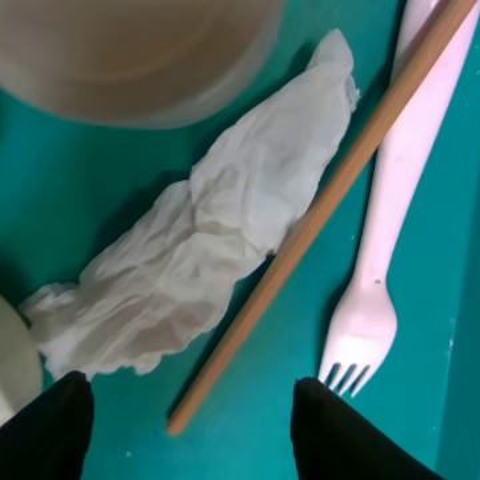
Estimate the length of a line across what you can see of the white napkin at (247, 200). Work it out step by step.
Actual size ≈ 14.6 cm
Endpoints: (52, 373), (353, 107)
Size in pixels = √((353 - 52)² + (373 - 107)²) = 402 px
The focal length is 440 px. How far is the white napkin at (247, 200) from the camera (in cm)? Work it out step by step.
Depth = focal length · actual size / size in pixels = 440 · 14.6 / 402 = 16.0 cm
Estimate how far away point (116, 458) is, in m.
0.21
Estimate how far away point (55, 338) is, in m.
0.17
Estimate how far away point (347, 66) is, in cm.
12.1
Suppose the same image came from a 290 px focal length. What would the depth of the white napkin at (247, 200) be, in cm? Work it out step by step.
Depth = focal length · actual size / size in pixels = 290 · 14.6 / 402 = 10.5 cm
